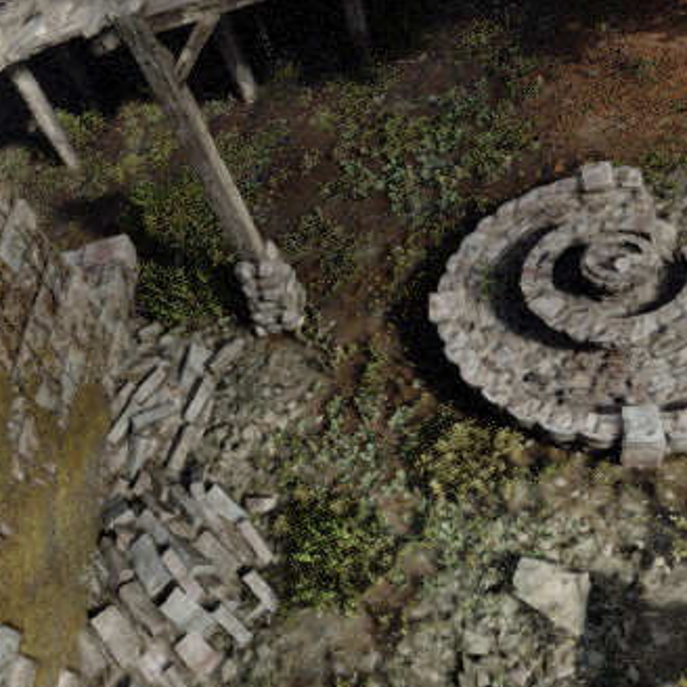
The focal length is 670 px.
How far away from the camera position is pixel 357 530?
7553 mm

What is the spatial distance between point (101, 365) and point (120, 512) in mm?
2213

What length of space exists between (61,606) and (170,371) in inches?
151

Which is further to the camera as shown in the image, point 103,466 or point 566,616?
point 103,466

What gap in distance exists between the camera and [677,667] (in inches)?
253

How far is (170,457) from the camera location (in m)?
9.21

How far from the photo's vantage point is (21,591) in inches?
272

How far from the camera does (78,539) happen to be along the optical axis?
8.10 meters

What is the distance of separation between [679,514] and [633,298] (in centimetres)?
243

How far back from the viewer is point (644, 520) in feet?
23.9

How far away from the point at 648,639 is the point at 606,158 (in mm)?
6610

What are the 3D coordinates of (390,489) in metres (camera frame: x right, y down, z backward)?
(0.53, 1.80, -8.21)

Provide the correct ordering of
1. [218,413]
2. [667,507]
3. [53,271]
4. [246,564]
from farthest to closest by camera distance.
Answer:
[218,413], [53,271], [246,564], [667,507]

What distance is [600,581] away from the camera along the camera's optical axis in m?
7.05

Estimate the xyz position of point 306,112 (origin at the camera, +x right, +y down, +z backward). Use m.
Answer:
(-0.81, -4.40, -13.36)

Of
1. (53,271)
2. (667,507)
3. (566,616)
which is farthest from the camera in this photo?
(53,271)

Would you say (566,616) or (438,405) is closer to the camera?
(566,616)

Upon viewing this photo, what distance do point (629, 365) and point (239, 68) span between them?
9.56 metres

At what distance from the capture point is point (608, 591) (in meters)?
6.97

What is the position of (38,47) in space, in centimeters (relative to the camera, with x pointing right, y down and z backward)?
(-605, -580, -1301)

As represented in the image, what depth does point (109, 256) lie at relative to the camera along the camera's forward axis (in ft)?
38.0

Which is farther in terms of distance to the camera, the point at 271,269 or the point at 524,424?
the point at 271,269

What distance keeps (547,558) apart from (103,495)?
18.7ft
